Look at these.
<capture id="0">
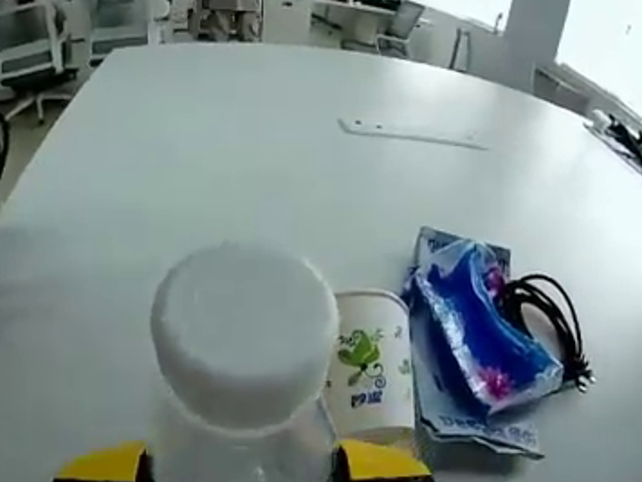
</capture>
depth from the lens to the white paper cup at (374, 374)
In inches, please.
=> 8 inches
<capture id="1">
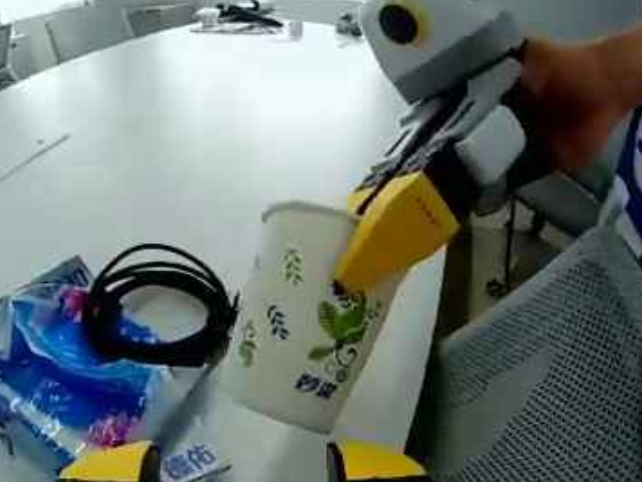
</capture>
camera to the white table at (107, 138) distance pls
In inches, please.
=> 19 inches
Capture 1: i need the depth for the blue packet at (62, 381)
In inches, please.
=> 7 inches
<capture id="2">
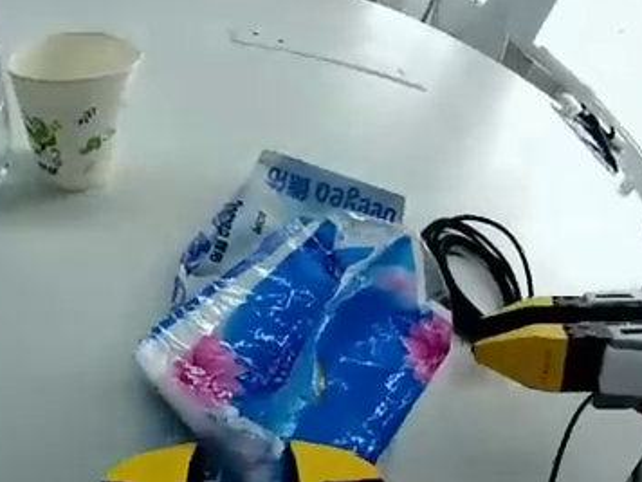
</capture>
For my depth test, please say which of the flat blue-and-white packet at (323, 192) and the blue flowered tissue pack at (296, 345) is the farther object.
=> The flat blue-and-white packet
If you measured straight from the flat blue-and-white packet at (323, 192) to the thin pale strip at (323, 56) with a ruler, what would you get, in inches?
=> 12 inches
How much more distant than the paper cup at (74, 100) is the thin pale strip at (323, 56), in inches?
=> 12 inches
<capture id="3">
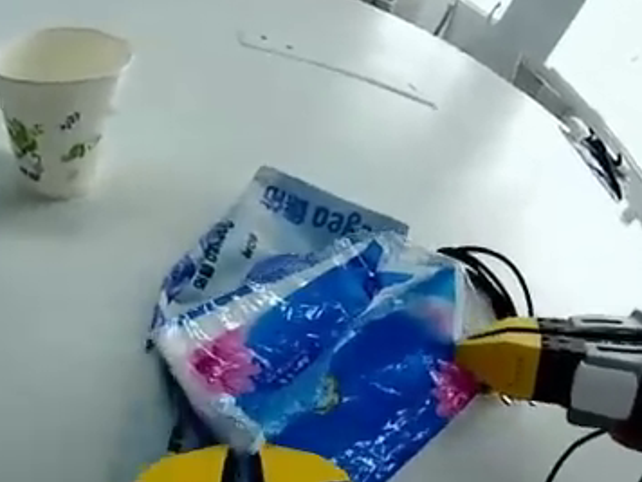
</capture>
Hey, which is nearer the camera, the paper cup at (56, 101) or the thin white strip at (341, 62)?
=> The paper cup
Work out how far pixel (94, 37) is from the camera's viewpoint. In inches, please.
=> 6 inches
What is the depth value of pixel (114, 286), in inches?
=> 6 inches
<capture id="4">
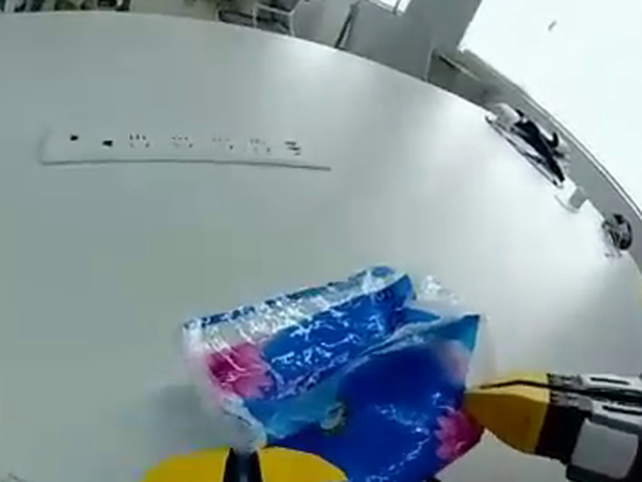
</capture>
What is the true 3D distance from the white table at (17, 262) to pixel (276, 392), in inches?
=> 7 inches
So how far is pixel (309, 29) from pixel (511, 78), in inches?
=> 69 inches
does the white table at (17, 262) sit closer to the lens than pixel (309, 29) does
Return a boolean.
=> True
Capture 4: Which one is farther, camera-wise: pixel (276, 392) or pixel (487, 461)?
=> Pixel (487, 461)
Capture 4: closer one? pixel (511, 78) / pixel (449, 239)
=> Pixel (449, 239)
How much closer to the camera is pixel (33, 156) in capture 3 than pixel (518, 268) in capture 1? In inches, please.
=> 54 inches
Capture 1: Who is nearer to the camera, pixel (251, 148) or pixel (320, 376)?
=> Pixel (320, 376)
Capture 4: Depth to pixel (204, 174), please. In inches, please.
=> 12 inches
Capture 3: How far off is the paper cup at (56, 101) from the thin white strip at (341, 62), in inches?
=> 16 inches
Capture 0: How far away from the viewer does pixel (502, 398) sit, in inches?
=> 9 inches
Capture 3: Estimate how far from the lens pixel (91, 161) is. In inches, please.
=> 7 inches
